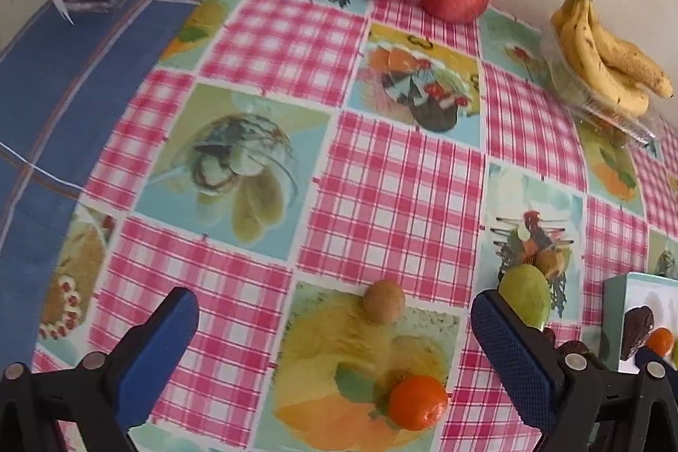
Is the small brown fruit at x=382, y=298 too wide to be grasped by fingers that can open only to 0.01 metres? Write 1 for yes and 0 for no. 1
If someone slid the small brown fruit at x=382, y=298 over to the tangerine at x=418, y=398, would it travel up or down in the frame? Down
